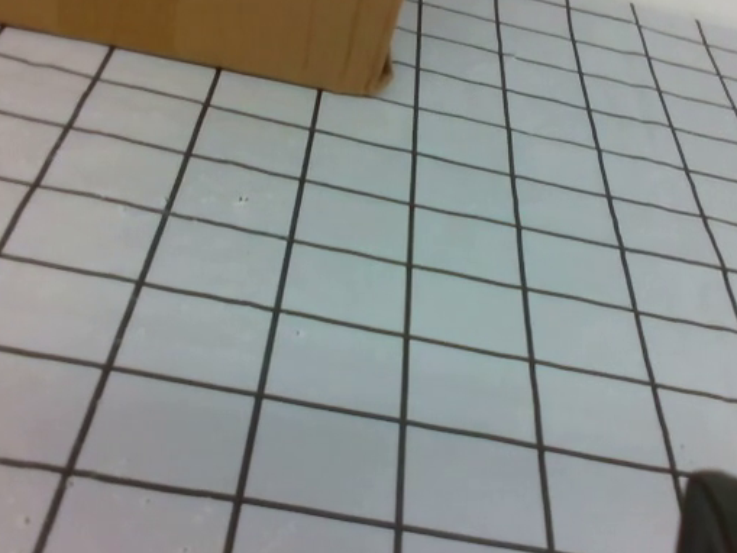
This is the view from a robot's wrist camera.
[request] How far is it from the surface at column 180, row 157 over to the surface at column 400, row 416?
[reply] 14.9 cm.
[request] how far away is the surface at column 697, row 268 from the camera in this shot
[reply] 39.0 cm.
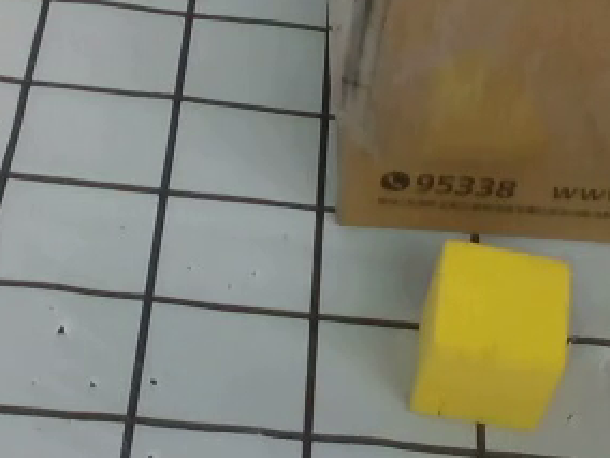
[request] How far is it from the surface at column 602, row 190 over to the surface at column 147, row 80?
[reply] 15.6 cm.
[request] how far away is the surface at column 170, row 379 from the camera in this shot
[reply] 36.6 cm.
